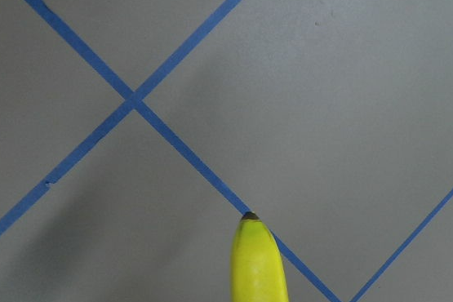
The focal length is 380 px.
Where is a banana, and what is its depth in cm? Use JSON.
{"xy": [256, 247], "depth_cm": 23.4}
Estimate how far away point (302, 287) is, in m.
0.48
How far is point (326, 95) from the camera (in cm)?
41.4
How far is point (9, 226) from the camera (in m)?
0.33
